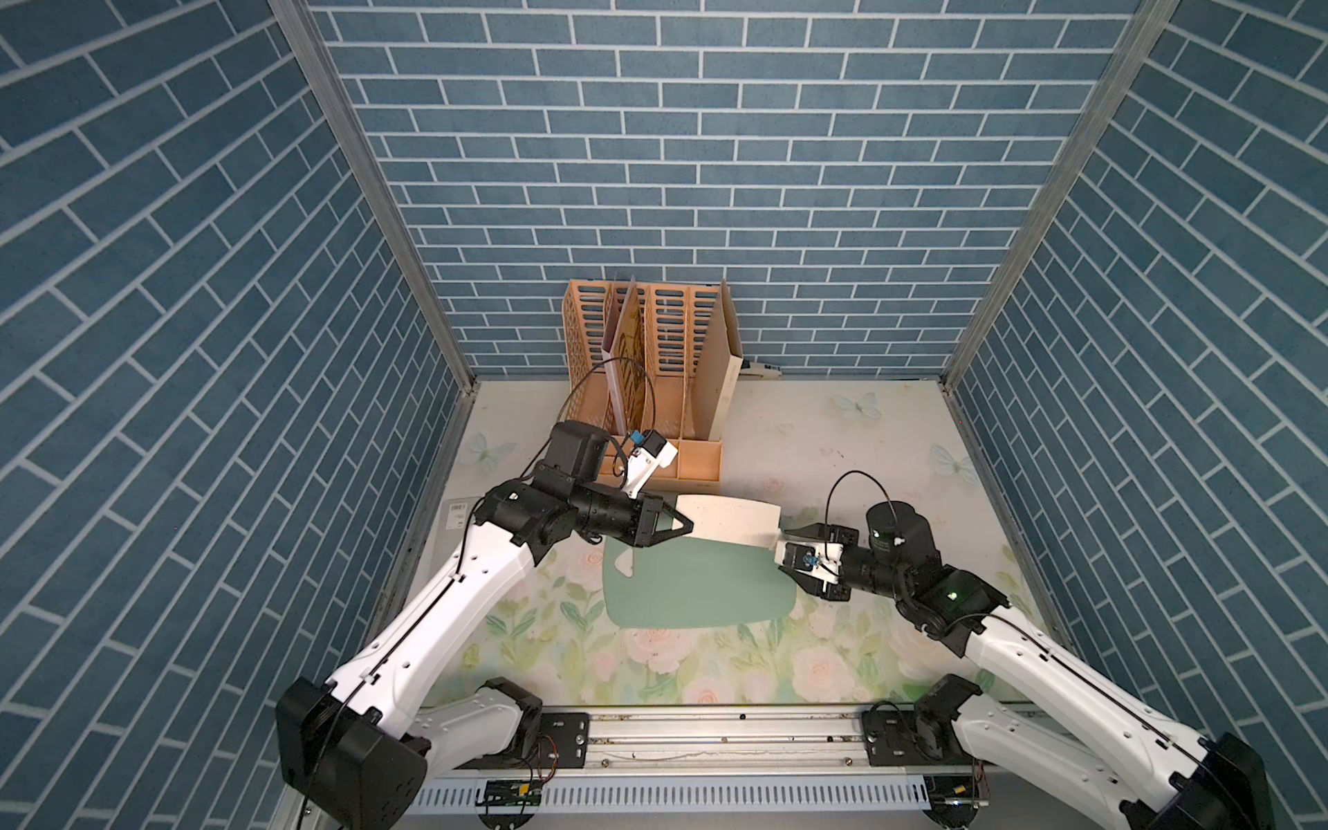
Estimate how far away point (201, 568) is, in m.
0.585
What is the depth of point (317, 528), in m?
0.769
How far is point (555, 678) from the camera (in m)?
0.811
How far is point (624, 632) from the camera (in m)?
0.857
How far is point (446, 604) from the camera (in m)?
0.450
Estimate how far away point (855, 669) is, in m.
0.828
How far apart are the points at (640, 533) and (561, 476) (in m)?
0.119
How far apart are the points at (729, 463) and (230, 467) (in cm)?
79.3
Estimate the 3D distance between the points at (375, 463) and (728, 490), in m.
0.656
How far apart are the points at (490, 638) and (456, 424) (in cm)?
55.2
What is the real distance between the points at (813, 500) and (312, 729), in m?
0.838
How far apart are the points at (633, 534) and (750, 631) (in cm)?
36.7
